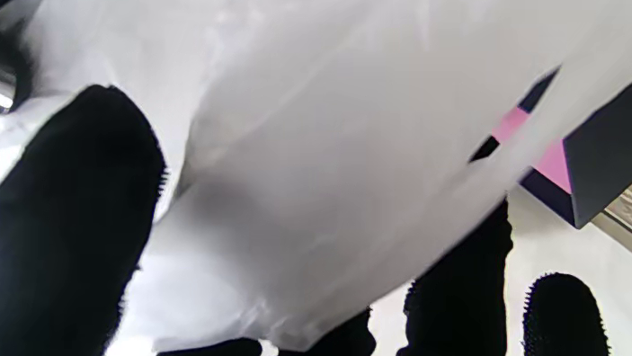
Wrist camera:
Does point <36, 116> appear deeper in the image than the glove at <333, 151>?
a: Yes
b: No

a

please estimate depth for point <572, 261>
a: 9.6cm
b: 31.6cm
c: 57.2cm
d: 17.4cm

c

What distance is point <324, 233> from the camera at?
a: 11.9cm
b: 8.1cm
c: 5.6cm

a

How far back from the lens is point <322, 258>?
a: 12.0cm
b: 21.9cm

a

